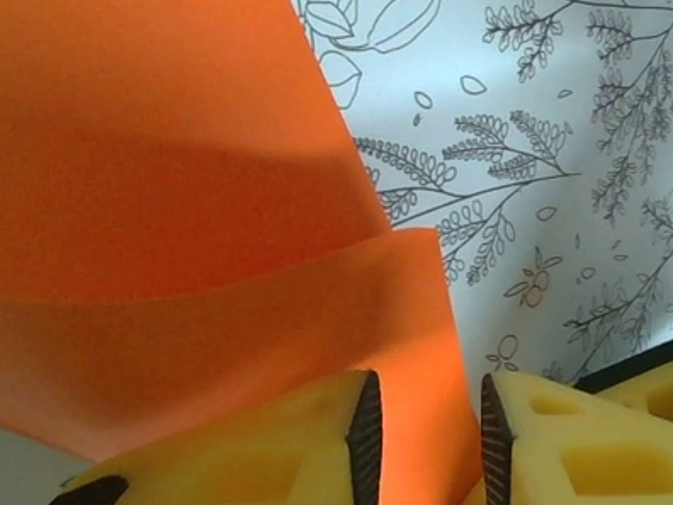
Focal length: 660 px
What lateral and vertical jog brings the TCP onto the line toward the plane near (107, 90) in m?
0.042 meters to the left and 0.043 meters up.
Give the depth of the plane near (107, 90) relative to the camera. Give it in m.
Roughly 0.085 meters.
